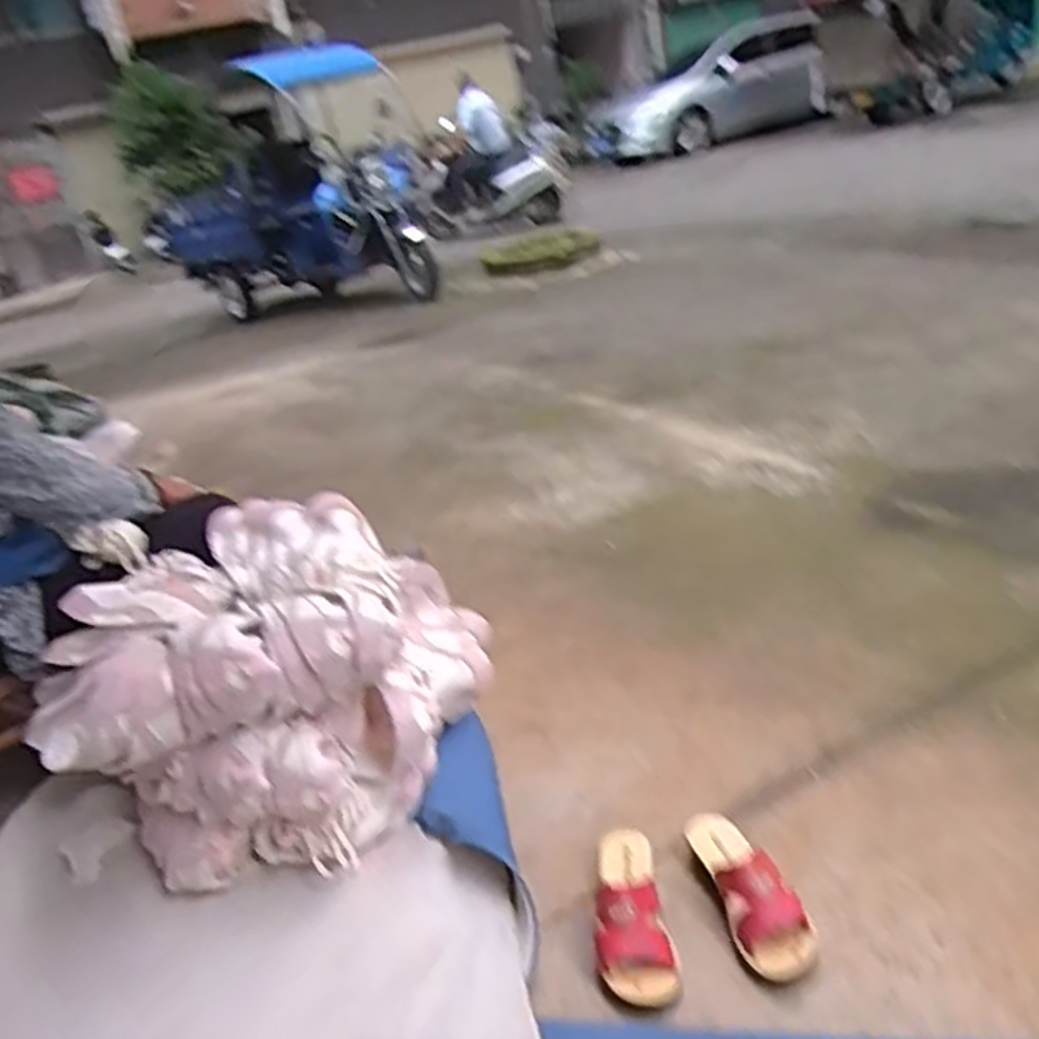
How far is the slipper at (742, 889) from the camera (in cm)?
100.1
